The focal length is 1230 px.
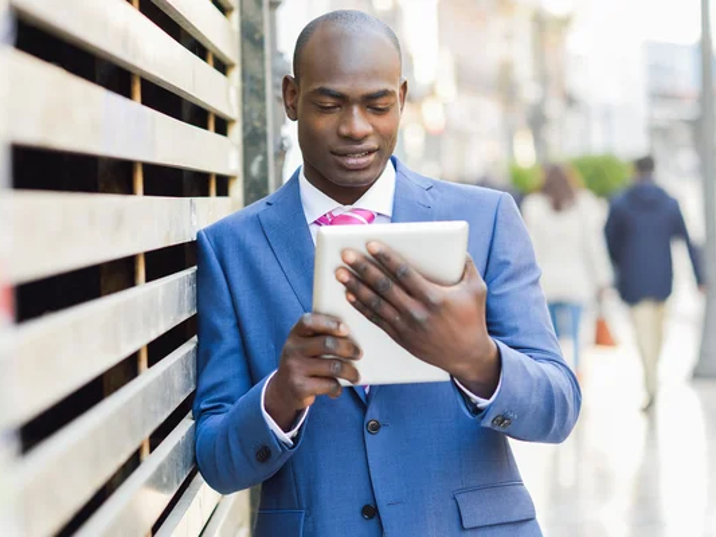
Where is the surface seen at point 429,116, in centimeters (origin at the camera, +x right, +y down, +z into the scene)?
(210, -451, 3638)

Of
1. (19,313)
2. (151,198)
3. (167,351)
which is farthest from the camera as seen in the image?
(167,351)

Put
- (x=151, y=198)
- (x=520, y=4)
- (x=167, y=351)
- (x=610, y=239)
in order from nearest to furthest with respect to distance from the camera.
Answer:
1. (x=151, y=198)
2. (x=167, y=351)
3. (x=610, y=239)
4. (x=520, y=4)

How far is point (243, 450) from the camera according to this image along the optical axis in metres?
2.10

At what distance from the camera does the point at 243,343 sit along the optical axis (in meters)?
2.30

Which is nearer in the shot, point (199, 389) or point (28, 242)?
point (28, 242)

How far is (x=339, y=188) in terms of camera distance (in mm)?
2299

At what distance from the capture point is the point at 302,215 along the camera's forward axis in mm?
2337

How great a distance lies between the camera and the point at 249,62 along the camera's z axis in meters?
3.57

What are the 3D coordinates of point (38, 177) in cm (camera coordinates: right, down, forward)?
(-43, -12, 168)

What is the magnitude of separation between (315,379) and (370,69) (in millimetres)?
594

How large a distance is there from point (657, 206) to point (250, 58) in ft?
22.5

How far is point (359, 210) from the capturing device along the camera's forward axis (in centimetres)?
229

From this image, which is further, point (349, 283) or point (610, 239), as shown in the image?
point (610, 239)

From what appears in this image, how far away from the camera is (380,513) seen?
2.14 m

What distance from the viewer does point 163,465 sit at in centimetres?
210

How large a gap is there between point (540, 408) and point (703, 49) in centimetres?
1044

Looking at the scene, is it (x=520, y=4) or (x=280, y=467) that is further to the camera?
(x=520, y=4)

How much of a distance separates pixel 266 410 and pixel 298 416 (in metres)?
0.06

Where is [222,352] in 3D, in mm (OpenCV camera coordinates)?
(-250, 154, 2269)

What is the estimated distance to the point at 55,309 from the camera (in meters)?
1.76

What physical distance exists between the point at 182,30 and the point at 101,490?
45.8 inches

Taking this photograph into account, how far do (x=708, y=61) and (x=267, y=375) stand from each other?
1047cm
